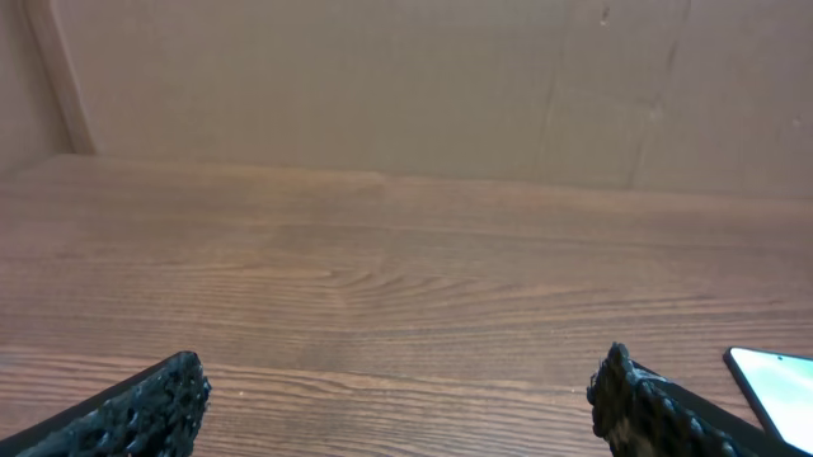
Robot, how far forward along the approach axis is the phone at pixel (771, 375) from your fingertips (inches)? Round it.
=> 6
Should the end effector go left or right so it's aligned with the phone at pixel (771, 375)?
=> right
